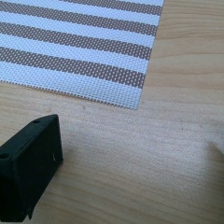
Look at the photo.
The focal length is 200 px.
- Please compare the surface at (46, 91) and the surface at (110, 169) and say which is nearer to the camera. Format: JSON
- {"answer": "surface at (110, 169)"}
- Please report the distance between the lens and the striped mat @ (50, 42). Measure in centimetres. Format: JSON
- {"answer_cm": 14.1}
- What is the true 3D distance from the table @ (219, 56) to the striped mat @ (50, 42) in centimetres? Format: JSON
- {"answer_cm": 11.3}
- How much distance separates the camera from the surface at (31, 40) in centimetres? Format: JSON
- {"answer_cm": 14.3}
- How far away from the viewer does the table @ (219, 56) sit in centimetres? Format: JSON
- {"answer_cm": 12.8}
- Depth-wise, the surface at (83, 196) or the surface at (143, 18): which comes first? Format: JSON
- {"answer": "surface at (83, 196)"}
